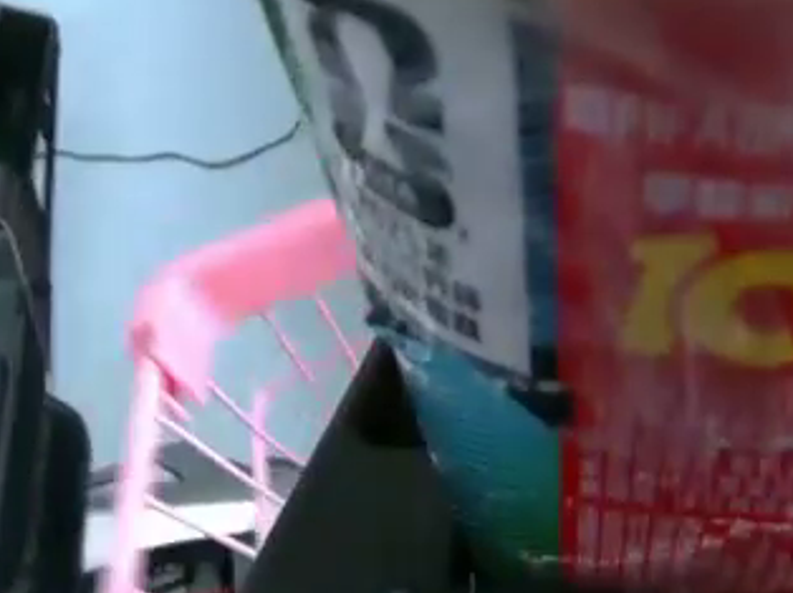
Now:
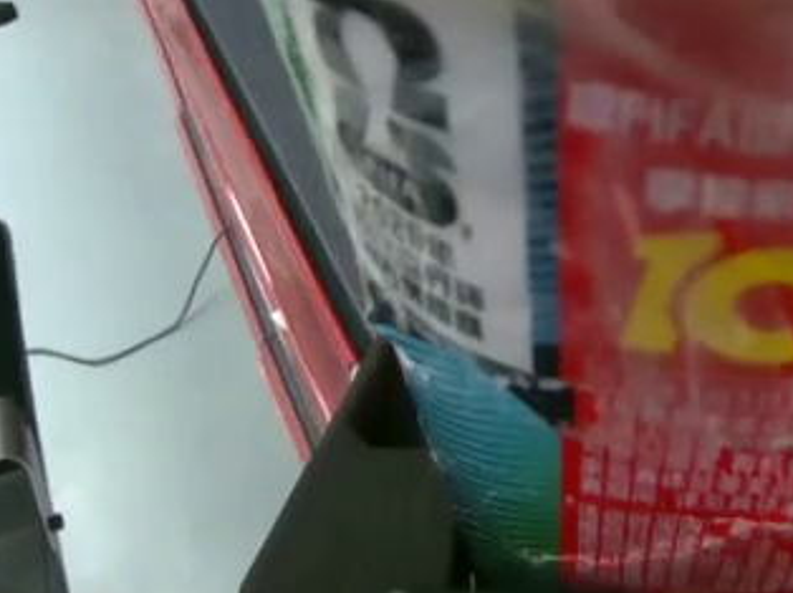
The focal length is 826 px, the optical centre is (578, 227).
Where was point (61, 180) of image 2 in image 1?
[209, 8]
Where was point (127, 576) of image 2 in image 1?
[221, 363]
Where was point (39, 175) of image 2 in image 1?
[190, 4]
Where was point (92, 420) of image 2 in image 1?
[207, 220]
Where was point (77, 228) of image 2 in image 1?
[216, 49]
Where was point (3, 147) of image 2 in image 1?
out of view
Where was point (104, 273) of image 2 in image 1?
[235, 89]
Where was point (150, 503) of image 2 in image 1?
hidden
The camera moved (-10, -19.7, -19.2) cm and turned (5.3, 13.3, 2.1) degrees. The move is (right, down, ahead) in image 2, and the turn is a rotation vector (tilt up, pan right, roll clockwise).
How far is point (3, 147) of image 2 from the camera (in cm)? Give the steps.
Same point in image 1: out of view, so can't triangulate
Depth ≈ 199.4 cm
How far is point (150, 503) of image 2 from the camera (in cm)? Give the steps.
Same point in image 1: hidden, so can't triangulate
Depth ≈ 130.8 cm
